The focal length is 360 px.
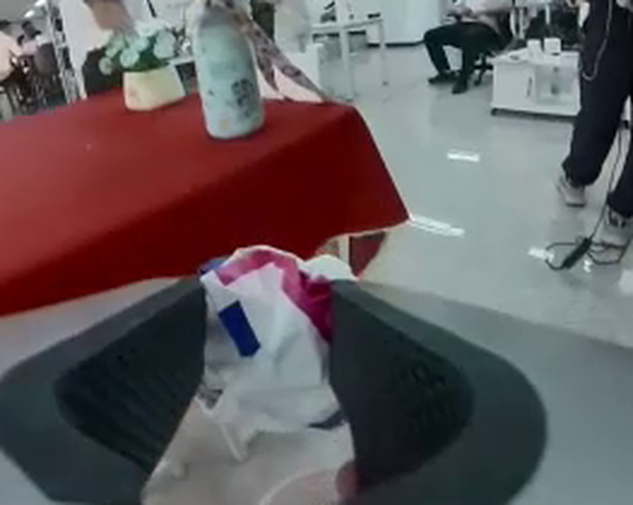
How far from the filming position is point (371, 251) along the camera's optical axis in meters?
0.584

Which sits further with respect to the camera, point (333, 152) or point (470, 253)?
point (470, 253)

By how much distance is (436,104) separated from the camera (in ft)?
9.429

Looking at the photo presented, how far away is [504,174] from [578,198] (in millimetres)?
436

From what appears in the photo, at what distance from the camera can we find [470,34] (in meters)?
2.843

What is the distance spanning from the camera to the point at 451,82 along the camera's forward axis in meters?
3.314

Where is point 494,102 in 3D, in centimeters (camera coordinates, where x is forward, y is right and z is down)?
(241.7, 135.1, -100.9)

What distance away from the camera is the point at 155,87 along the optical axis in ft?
1.907

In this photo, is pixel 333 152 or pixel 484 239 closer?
pixel 333 152

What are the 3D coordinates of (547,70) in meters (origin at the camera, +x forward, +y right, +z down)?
(2.145, 1.682, -1.125)

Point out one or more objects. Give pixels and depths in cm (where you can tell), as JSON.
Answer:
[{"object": "small flower pot", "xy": [140, 70], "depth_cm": 56.1}, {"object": "crumpled white wrapper", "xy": [273, 342]}, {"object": "bottle", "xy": [227, 75], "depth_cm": 35.6}]

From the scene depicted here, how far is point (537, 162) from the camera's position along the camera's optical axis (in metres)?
1.840

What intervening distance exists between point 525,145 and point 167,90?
2.126 meters

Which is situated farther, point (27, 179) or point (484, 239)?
point (484, 239)

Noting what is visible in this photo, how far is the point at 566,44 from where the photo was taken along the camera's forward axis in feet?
13.042

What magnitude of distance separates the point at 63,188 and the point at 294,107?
337 mm

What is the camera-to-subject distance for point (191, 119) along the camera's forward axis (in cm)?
51.1

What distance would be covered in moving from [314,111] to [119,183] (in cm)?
27.8
